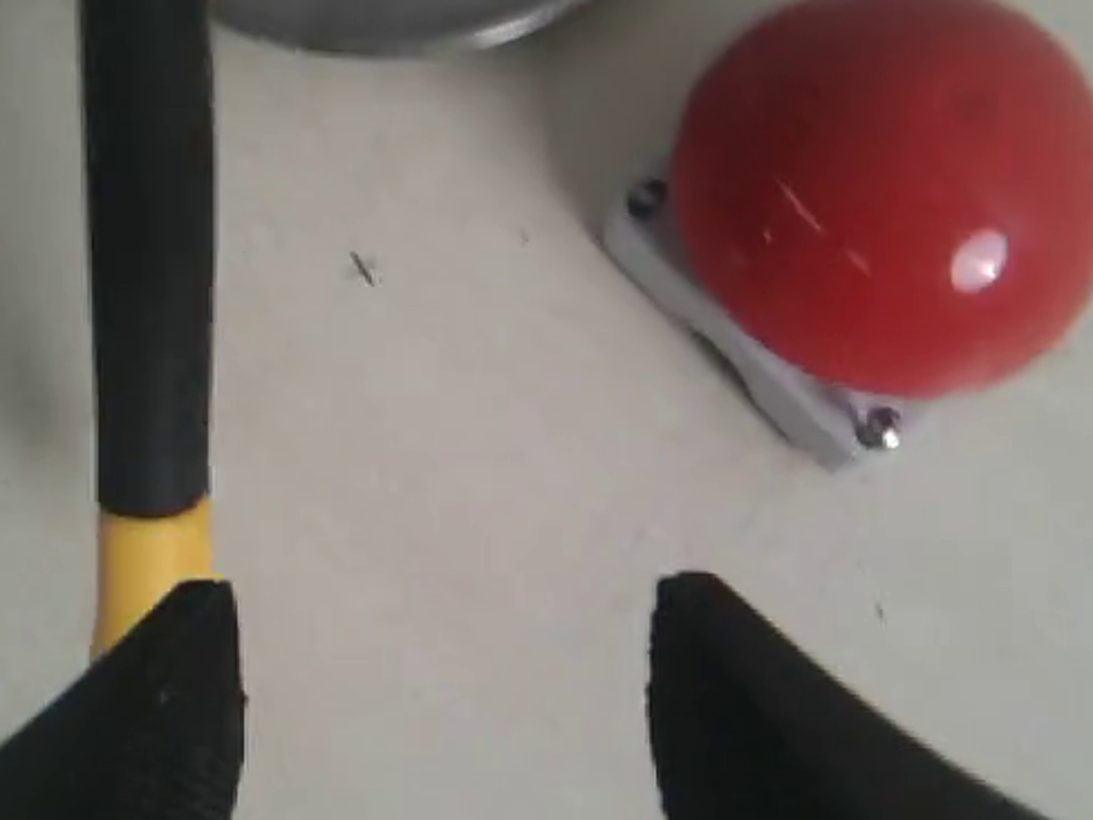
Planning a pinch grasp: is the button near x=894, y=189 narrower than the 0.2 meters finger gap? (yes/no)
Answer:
yes
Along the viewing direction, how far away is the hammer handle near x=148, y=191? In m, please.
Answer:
~0.182 meters
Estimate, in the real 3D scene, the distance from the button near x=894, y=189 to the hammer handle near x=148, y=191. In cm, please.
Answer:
~13.8 centimeters
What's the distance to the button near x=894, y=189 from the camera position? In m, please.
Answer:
~0.211 meters
